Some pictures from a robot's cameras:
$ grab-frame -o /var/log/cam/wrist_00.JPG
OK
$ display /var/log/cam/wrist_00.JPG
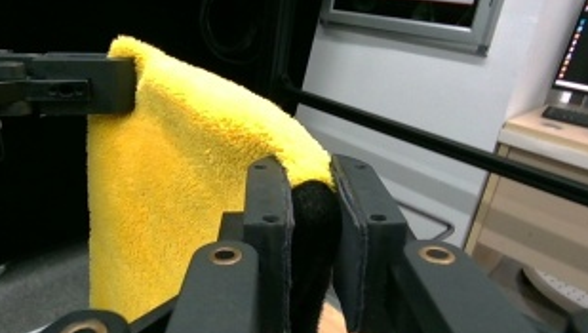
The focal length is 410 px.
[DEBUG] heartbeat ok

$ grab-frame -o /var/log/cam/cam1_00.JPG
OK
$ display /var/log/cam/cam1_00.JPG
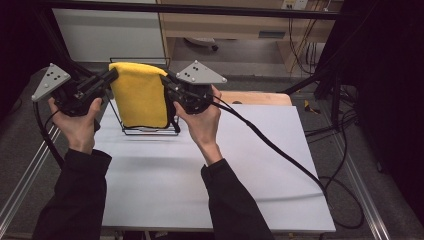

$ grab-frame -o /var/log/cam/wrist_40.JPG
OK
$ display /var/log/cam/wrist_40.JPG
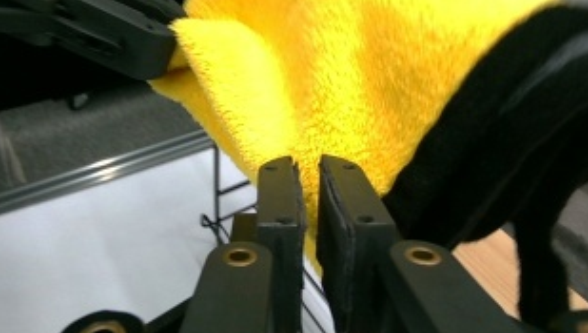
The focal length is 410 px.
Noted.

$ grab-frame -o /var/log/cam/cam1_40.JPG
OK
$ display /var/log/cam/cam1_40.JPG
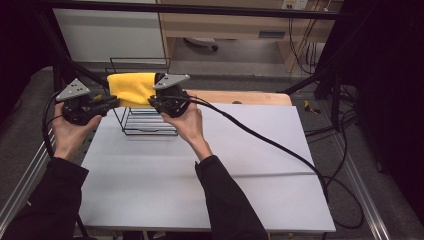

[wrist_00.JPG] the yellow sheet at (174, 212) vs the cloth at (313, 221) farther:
The yellow sheet.
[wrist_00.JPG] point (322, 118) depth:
1.73 m.
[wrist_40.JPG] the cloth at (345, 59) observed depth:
0.13 m.
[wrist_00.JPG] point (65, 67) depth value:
0.16 m.
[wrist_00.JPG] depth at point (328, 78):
1.65 m.
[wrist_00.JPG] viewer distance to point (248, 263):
0.07 m.
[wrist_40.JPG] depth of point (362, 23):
0.13 m.
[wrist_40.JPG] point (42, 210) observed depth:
0.37 m.
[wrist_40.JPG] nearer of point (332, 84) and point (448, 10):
Point (448, 10).
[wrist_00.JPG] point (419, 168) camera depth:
1.48 m.
